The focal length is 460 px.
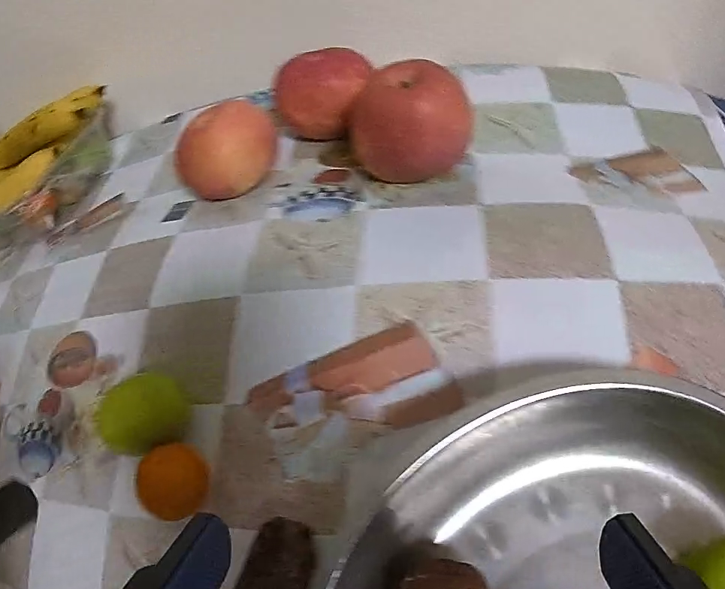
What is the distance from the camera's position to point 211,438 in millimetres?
214

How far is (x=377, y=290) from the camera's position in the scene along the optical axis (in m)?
0.236

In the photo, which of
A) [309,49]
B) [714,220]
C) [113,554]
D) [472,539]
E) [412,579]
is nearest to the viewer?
[412,579]

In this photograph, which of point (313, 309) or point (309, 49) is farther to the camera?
point (309, 49)

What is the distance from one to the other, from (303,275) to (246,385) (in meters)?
0.067

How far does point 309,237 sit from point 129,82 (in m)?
0.314

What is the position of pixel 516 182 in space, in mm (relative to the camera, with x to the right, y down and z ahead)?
(94, -73, 275)

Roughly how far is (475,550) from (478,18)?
39.0 cm

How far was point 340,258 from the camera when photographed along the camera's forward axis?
25.5 cm

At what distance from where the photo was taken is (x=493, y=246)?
23.9 cm

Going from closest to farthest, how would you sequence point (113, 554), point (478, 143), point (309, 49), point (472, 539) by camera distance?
point (472, 539) < point (113, 554) < point (478, 143) < point (309, 49)

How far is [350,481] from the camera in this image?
0.189 meters

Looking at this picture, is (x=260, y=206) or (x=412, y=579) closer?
(x=412, y=579)

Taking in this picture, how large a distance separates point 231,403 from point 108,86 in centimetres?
39.2

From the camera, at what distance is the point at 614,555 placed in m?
0.084

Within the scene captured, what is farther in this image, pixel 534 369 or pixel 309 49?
pixel 309 49

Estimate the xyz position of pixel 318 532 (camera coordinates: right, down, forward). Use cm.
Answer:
(-2.1, 10.0, 17.8)

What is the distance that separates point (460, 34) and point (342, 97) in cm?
14.0

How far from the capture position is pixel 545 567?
15.0 cm

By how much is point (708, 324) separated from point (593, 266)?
69mm

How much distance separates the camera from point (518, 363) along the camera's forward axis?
0.199m

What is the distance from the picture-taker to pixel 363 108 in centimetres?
26.5

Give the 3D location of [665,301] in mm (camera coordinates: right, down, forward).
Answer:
(152, -3, 199)
